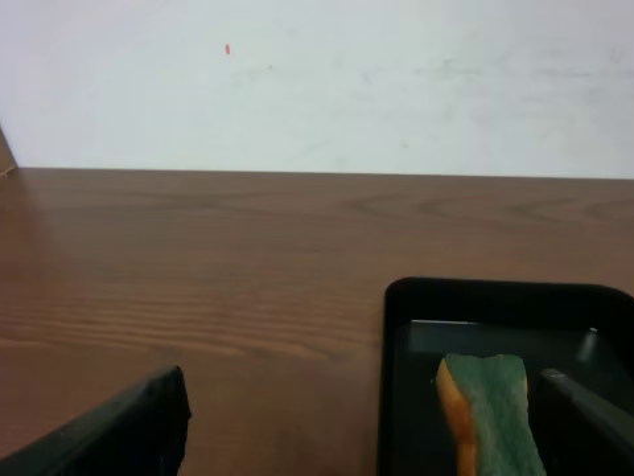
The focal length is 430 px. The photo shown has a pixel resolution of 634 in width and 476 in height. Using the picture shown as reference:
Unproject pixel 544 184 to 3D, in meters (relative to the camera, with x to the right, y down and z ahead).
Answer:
(0.307, -0.072, 0.549)

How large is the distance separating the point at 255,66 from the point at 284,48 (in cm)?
4.4

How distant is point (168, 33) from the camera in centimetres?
54.0

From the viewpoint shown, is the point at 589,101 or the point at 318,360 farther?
the point at 589,101

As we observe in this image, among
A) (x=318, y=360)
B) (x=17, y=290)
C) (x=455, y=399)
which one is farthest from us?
(x=17, y=290)

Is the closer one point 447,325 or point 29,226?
point 447,325

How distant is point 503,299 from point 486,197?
23.7 centimetres

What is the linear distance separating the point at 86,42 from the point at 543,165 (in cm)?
61.4

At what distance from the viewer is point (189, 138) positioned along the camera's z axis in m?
0.61

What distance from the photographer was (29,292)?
0.41 meters

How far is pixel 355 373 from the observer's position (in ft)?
1.01

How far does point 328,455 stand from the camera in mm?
256

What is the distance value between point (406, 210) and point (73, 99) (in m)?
0.47

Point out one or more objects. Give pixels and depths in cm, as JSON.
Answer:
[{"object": "sponge", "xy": [489, 417], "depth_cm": 23.7}]

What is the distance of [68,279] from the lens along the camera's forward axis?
429 millimetres

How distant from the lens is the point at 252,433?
10.78 inches

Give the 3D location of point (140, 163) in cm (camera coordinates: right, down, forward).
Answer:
(-25.1, -10.7, 64.1)

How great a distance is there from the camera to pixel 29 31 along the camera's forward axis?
0.57 metres
